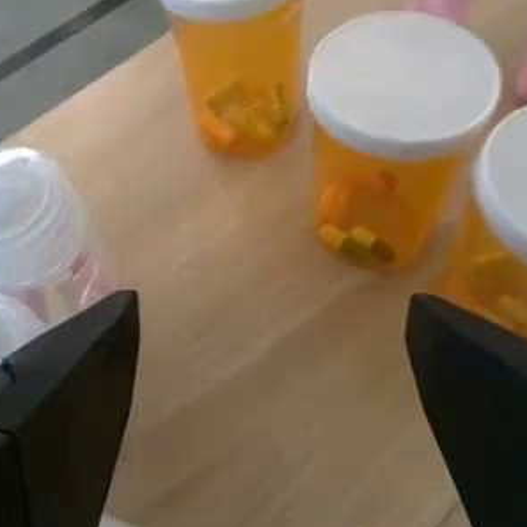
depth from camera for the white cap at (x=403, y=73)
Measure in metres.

0.136

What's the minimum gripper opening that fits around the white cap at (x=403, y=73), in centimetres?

4.4

